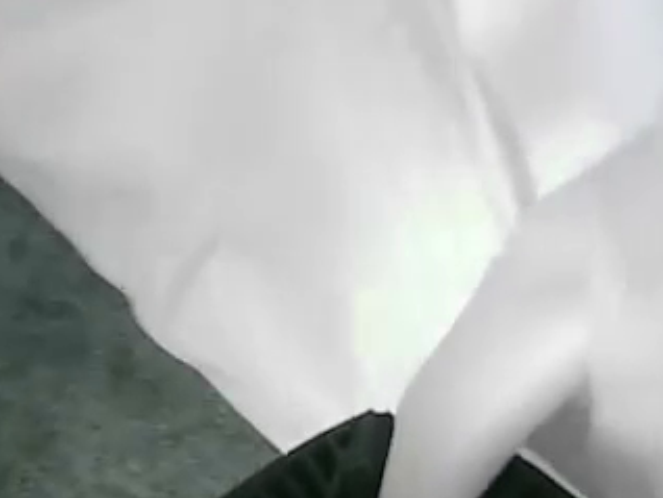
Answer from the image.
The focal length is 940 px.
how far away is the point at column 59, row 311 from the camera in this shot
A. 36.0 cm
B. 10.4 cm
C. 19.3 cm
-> C
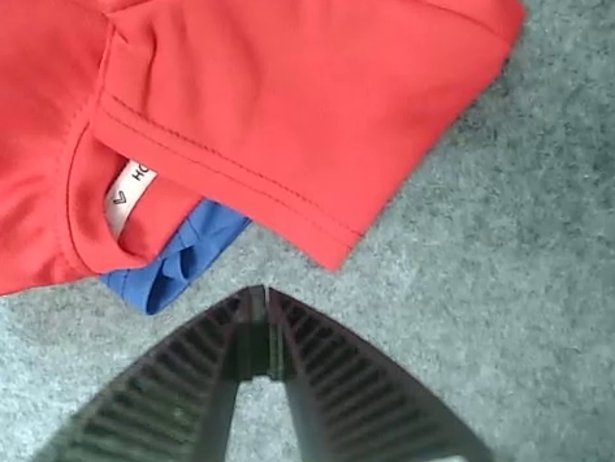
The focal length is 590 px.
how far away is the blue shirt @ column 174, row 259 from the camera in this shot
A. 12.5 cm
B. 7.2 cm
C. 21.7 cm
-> C
